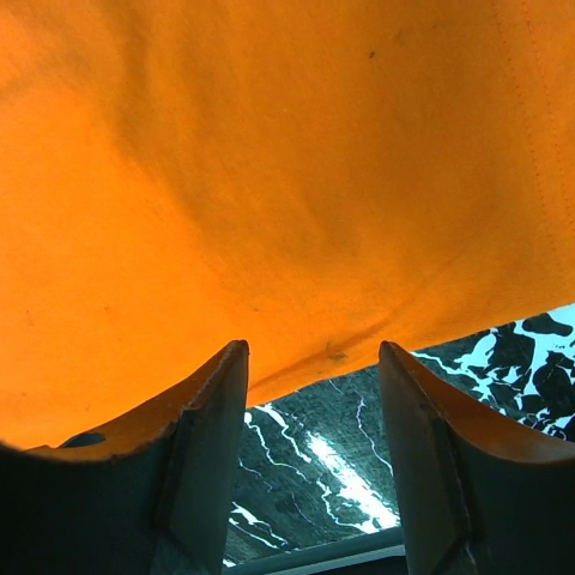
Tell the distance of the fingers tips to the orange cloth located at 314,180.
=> 6 centimeters
